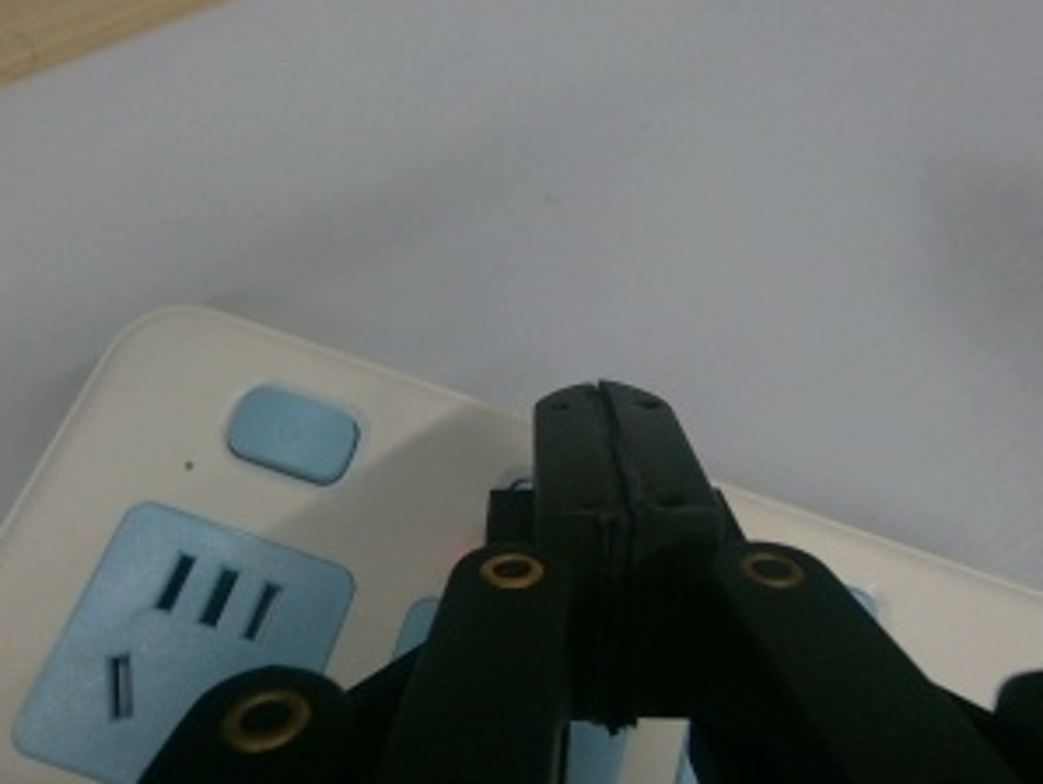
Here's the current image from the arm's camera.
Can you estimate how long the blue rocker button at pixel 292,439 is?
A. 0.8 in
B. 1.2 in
A
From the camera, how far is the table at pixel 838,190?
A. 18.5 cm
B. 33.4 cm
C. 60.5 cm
A
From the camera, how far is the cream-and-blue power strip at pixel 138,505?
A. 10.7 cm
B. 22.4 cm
A
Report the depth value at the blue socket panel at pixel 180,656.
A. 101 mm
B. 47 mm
A
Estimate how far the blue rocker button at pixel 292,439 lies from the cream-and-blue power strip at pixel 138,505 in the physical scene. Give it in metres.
0.023 m
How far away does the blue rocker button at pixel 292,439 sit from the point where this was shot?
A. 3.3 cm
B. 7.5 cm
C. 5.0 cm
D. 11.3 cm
D
